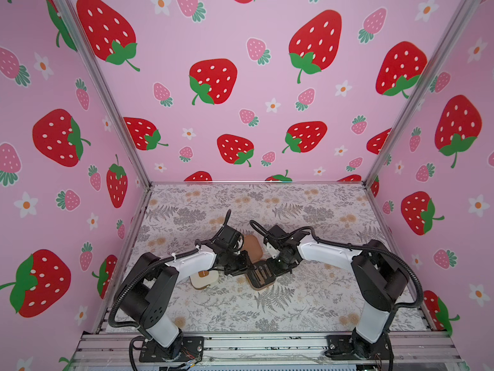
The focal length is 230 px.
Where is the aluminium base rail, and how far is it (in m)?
(95, 351), 0.760 m
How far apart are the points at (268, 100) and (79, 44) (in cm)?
66.2
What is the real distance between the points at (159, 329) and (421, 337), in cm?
85.4
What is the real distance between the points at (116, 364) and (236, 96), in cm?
102.1
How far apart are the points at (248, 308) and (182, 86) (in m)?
0.871
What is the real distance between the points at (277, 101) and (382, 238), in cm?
74.3
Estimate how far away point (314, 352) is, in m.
0.754
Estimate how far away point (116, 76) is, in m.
0.857
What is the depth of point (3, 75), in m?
0.528
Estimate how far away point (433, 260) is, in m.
0.832
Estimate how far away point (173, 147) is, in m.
1.103
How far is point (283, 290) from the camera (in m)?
0.874
